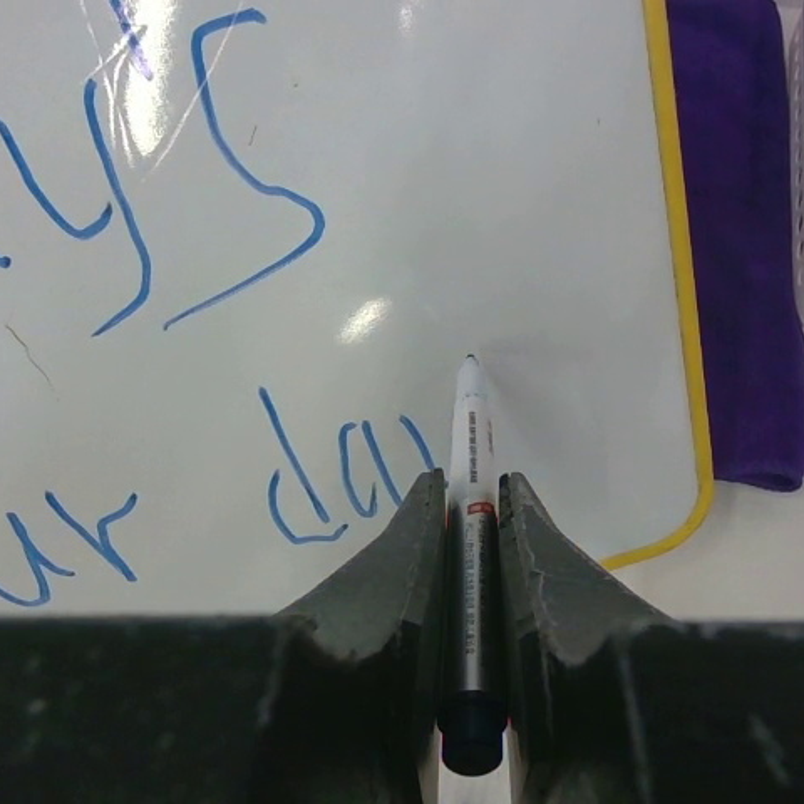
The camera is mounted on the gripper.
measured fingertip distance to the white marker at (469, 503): 2.0 cm
